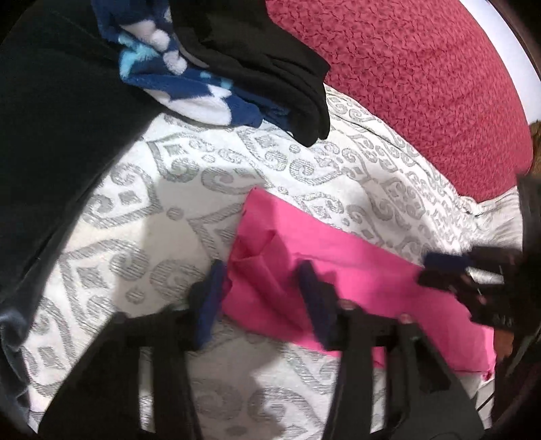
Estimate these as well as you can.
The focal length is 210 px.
Tell me which of the surface at [358, 111] and the surface at [170, 142] is more distant from the lens.
The surface at [358, 111].

Tell me which of the surface at [318, 64] and the surface at [366, 338] is more distant from the lens.
The surface at [318, 64].

Range to the surface at [326, 229]? A rough figure will do.
174 mm.

From where this photo was taken, how far away is the surface at [245, 210]? A rough figure will do.
154 mm.

